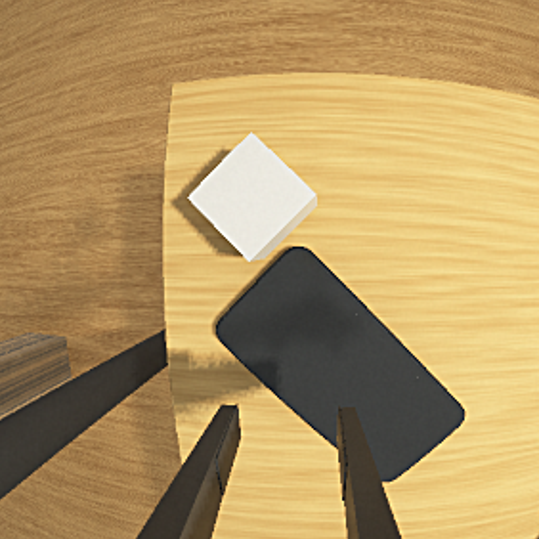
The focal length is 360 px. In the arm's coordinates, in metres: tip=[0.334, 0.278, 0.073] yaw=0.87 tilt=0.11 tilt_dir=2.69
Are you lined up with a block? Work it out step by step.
Block: at (253, 199)
Going straight down, the gripper lands at: (298, 371)
Offset right in the picture ≈ -0.018 m
Offset up in the picture ≈ 0.093 m
Picture right, in the arm's axes = (cos(yaw), sin(yaw)) = (cos(0.87), sin(0.87)) = (0.645, 0.764)
Picture up, in the arm's axes = (-sin(yaw), cos(yaw)) = (-0.764, 0.645)
Move = offset right × picture right + offset up × picture up = -0.018 × (0.645, 0.764) + 0.093 × (-0.764, 0.645) = (-0.083, 0.046) m
Goal = tip + move = (0.334, 0.278) + (-0.083, 0.046) = (0.251, 0.324) m
Distance to move = √((-0.083)² + 0.046²) = 0.095 m
Lined up (within 0.02 m)? 0.095 ≥ 0.02, so no
